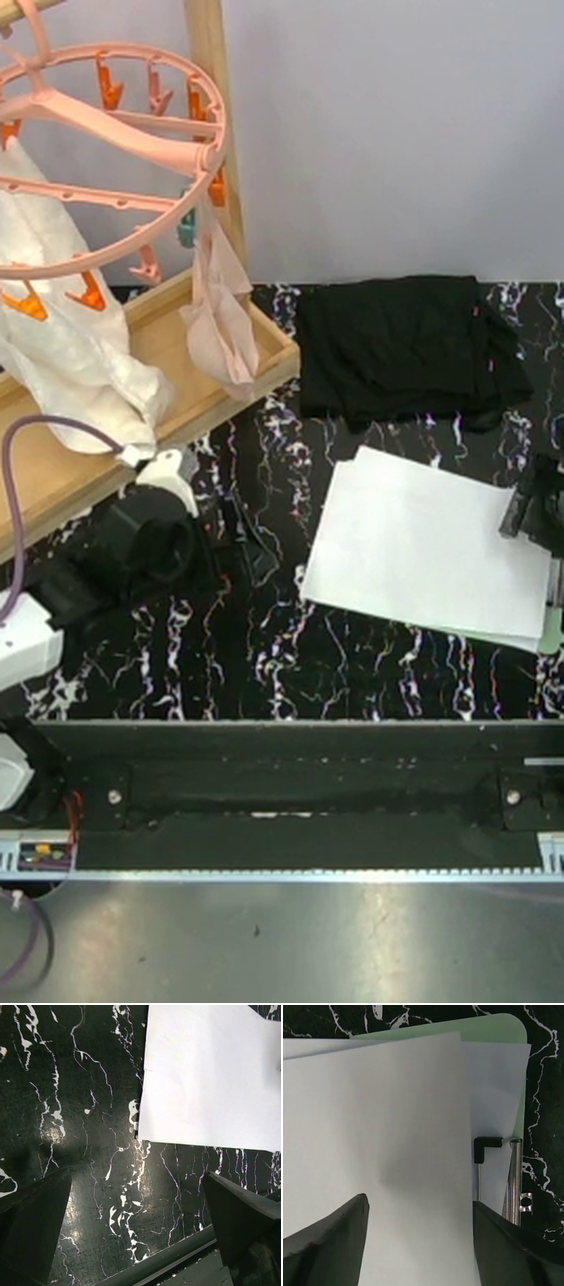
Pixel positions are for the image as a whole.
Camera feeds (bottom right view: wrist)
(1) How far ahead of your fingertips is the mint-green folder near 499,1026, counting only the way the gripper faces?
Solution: about 2.5 in
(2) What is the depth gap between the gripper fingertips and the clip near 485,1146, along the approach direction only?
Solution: about 1.3 in
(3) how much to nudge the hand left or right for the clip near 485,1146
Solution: right: 1.6 in
